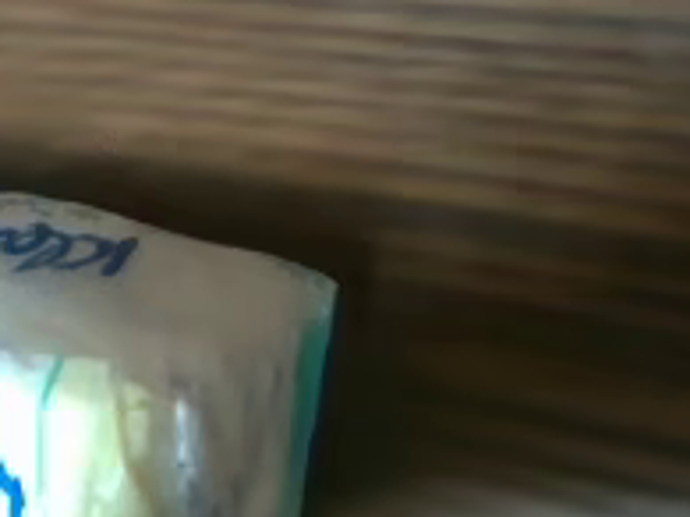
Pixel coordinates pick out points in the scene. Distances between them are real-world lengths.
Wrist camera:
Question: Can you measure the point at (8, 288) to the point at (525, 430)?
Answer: roughly 41mm

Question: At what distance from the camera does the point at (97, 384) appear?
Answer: roughly 74mm

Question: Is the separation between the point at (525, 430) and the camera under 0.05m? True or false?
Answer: false

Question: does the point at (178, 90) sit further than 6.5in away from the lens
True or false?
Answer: false

